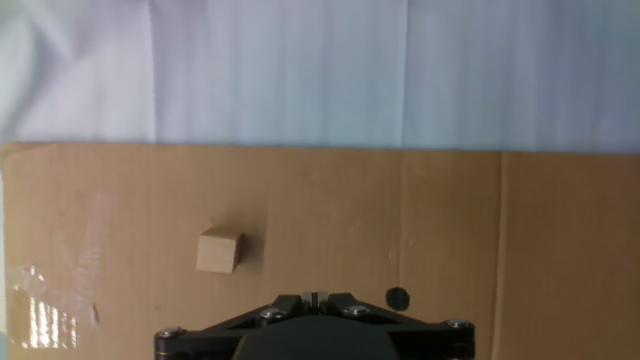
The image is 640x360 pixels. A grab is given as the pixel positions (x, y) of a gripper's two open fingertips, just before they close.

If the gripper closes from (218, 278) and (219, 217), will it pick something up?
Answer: Yes

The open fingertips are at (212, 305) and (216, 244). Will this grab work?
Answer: No

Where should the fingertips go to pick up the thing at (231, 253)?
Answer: [[192, 244], [252, 252]]

